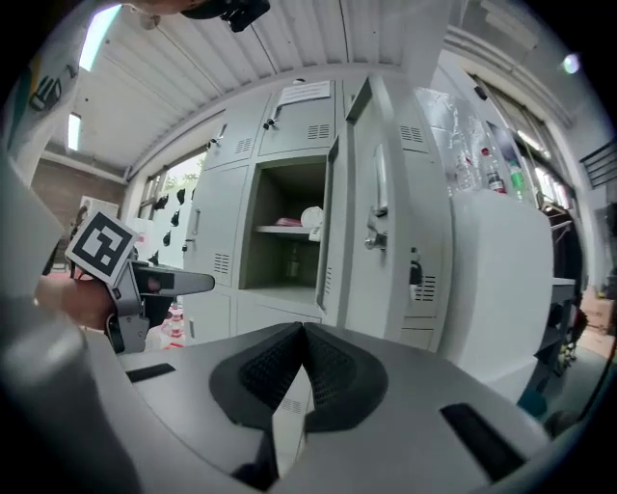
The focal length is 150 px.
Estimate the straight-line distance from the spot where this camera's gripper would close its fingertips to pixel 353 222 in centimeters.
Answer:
17.1

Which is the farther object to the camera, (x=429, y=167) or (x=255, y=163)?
(x=255, y=163)

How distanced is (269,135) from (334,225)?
42.3 centimetres

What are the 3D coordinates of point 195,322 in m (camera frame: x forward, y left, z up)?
(0.477, 0.454, -0.293)

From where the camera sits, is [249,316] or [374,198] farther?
[249,316]

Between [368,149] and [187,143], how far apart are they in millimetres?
2840

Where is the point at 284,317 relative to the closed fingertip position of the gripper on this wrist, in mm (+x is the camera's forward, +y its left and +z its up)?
(269, 50, -129)

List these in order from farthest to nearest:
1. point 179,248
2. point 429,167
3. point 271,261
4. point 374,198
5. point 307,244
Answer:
point 179,248 → point 307,244 → point 271,261 → point 429,167 → point 374,198

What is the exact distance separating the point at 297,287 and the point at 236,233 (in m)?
0.315

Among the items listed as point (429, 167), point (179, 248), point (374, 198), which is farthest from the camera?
point (179, 248)

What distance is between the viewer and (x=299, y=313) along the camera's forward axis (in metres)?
0.365

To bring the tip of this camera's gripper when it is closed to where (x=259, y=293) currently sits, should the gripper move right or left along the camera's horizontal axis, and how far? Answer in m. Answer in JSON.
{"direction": "left", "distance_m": 0.131}

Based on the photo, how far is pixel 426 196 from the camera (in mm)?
295

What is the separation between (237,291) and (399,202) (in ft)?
1.511

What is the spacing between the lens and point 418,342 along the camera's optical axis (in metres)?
0.274

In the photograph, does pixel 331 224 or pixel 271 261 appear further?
pixel 271 261

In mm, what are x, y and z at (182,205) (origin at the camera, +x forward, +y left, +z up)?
(1719, 1817, 684)

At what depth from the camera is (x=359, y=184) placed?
0.213 metres

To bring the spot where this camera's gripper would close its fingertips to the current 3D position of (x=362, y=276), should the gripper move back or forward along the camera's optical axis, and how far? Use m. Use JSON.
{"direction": "forward", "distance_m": 0.073}

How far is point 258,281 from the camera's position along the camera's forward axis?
0.525 m

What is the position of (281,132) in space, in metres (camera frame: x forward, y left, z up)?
(0.423, 0.083, 0.414)

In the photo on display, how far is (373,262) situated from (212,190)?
60.4cm

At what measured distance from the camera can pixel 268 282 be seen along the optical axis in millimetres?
594

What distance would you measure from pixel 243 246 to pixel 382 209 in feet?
1.311

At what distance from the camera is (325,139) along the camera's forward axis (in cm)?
37.9

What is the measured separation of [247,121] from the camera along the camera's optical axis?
1.560 ft

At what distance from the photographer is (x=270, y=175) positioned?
1.652 ft
